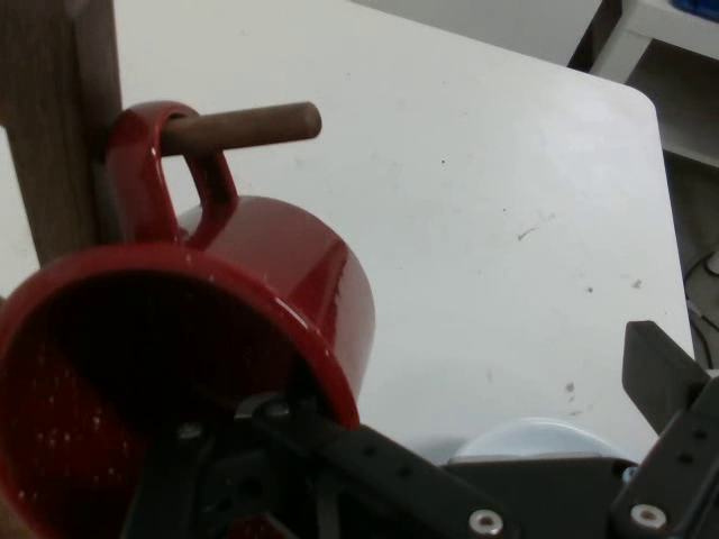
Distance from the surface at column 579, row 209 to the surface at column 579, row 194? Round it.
Measured point to point, the surface at column 579, row 194 and the surface at column 579, row 209 are 2 centimetres apart.
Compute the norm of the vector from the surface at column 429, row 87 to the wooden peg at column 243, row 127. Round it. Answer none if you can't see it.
Measured point to point, the surface at column 429, row 87 and the wooden peg at column 243, row 127 are 53 centimetres apart.
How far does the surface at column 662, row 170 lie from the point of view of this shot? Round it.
The distance from the camera to the surface at column 662, row 170 is 67 centimetres.
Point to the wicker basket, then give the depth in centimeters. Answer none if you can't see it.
none
